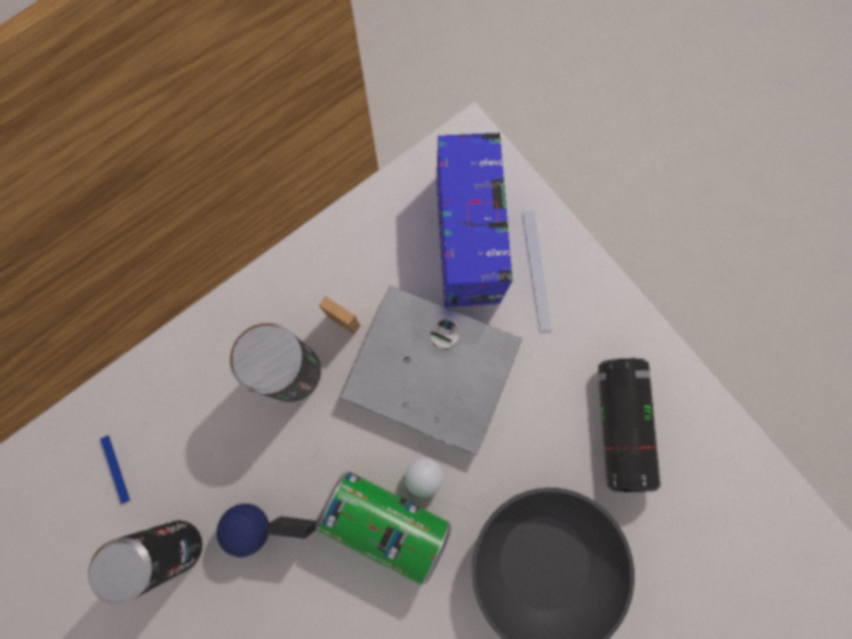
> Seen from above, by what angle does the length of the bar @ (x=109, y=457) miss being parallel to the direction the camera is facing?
24°
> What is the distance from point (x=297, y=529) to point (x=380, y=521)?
7.9 cm
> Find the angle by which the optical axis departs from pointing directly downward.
11°
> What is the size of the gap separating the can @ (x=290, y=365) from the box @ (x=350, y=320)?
3.9 cm
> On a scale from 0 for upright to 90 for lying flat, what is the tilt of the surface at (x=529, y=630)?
39°
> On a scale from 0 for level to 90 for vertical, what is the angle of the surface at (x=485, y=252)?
0°
